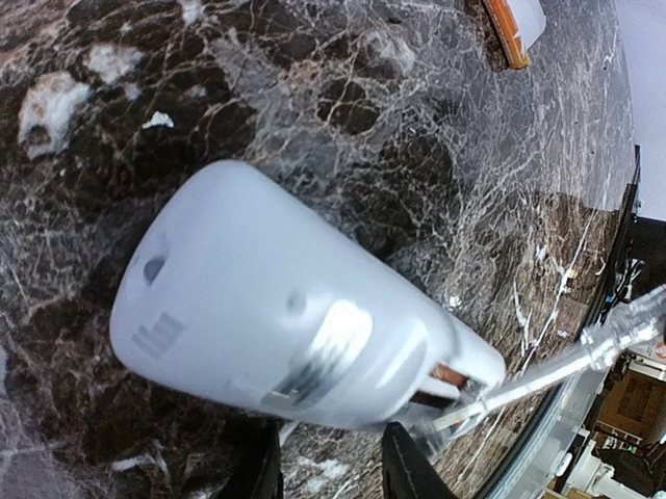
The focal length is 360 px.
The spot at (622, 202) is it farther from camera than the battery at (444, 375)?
Yes.
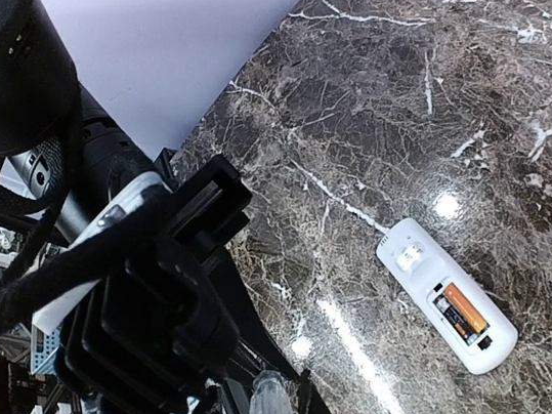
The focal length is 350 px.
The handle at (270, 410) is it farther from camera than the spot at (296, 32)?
No.
